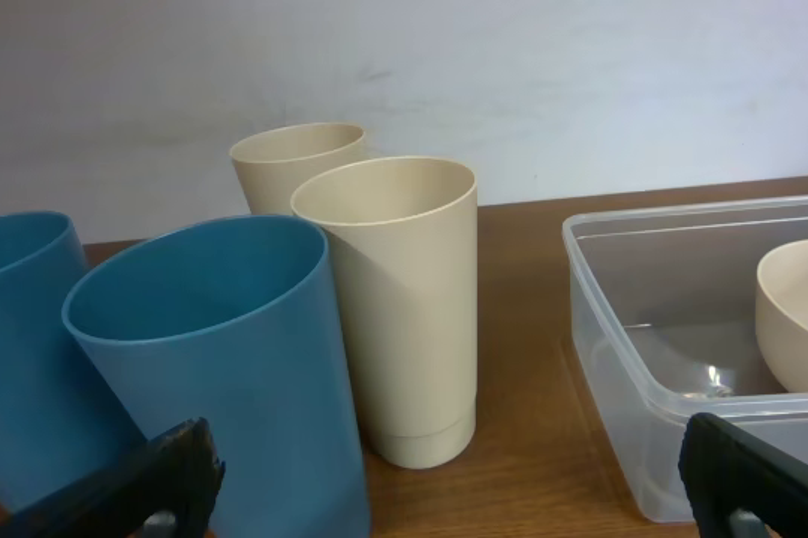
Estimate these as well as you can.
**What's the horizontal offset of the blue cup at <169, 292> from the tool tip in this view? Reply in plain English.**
Centering the tool tip on the blue cup at <169, 292> calls for a sideways translation of 135 mm to the left.

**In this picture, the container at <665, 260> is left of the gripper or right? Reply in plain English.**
The lateral correction needed for the container at <665, 260> is to the right.

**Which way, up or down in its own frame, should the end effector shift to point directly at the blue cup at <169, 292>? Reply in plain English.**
In the end effector's frame, the vertical direction toward the blue cup at <169, 292> is down.

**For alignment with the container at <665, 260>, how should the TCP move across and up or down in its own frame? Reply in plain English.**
Aligning the claw with the container at <665, 260> in the gripper's own frame takes 156 mm to the right and 81 mm down.

